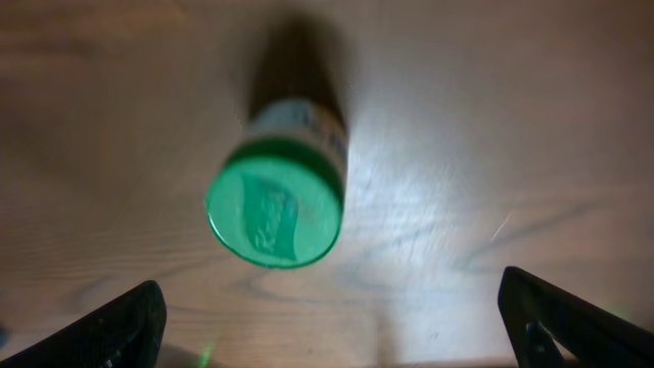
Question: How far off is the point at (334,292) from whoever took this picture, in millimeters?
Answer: ~301 mm.

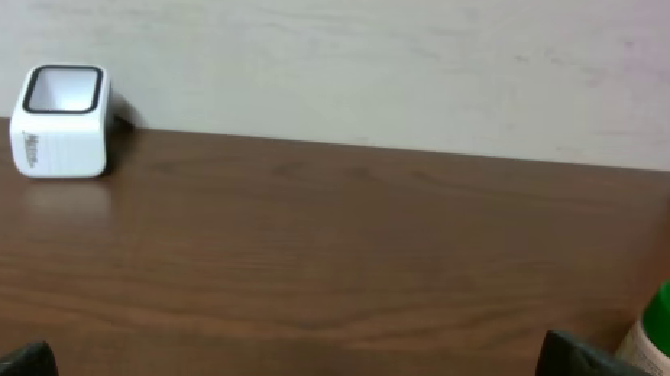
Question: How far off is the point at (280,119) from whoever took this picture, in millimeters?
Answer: ~601 mm.

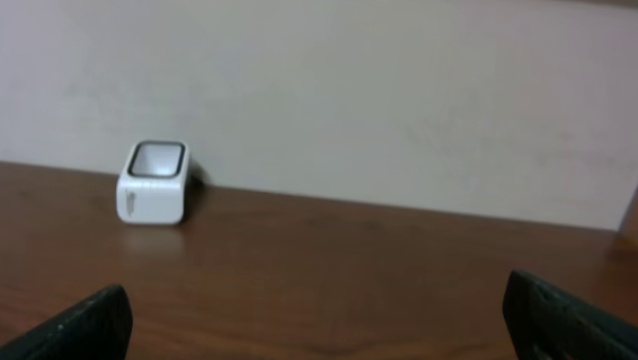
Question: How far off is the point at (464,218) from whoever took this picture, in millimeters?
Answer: ~653 mm.

